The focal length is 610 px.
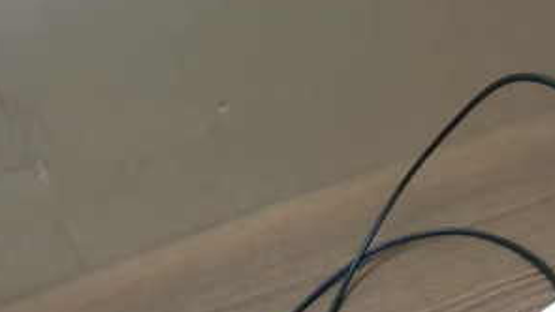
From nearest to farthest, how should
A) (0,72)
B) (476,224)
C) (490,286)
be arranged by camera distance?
(490,286), (476,224), (0,72)

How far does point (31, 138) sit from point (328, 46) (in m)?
0.30

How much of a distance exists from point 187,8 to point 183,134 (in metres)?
0.12

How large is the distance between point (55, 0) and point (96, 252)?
0.832 feet

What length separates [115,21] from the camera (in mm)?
580

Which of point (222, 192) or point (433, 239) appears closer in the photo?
point (433, 239)

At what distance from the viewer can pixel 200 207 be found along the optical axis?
0.64 meters

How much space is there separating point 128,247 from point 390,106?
1.019 feet

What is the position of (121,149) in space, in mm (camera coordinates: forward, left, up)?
(614, 156, 5)

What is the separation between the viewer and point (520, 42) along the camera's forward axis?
2.053ft

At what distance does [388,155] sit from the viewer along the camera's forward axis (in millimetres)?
645

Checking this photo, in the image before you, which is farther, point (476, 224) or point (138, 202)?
point (138, 202)

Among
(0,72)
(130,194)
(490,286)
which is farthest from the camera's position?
(130,194)

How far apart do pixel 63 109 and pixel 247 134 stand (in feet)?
0.59

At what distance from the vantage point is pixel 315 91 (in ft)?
2.03

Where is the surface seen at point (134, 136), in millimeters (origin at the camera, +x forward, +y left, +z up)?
(612, 142, 18)

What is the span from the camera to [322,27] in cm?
60.1

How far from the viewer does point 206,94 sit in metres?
0.61

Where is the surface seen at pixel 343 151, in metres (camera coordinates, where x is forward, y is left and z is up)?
(0.639, -0.069, 0.004)

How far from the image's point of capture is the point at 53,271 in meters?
0.64

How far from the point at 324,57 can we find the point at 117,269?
30.1 cm

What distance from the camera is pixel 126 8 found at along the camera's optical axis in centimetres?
57.8

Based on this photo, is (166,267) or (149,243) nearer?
(166,267)
